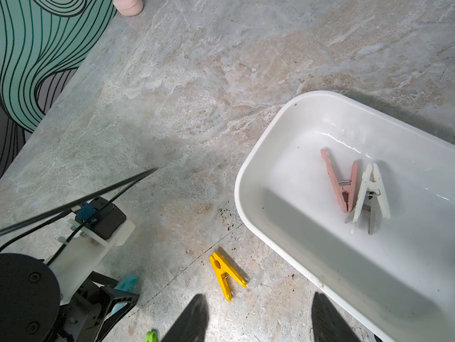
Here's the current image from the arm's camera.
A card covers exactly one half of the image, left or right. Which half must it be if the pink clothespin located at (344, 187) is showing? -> Left.
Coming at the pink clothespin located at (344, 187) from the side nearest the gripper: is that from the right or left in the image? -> Left.
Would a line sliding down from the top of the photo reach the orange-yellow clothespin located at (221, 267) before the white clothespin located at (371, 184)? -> No.
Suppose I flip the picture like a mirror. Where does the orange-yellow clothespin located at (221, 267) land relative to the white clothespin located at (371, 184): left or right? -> Right.
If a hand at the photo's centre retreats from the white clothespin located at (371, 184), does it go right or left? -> Left.
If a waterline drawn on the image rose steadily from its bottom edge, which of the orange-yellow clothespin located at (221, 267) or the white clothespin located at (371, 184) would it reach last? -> The white clothespin.
